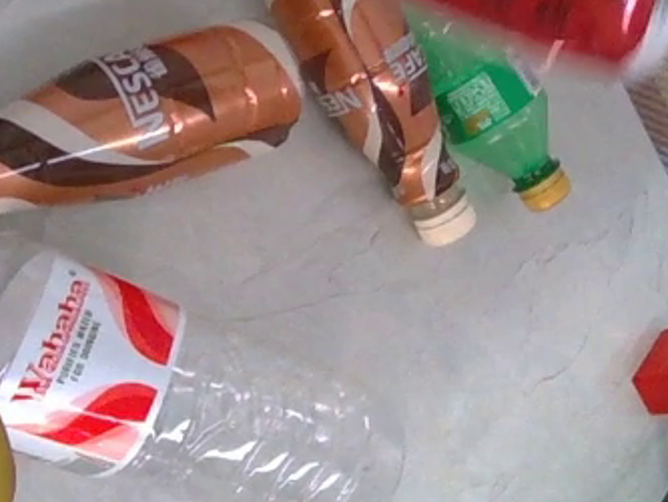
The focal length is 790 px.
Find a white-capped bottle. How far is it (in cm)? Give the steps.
Pixel: (105, 382)
Endpoints: (40, 456), (114, 275)
Size in the image = sqrt((114 - 40)^2 + (456 - 275)^2) = 196 px
Real size: about 5.8 cm
Depth = focal length * real size / size in the image = 790 * 5.8 / 196 = 23.4 cm
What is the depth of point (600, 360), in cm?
50.7
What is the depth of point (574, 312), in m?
0.504
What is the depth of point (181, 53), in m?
0.303
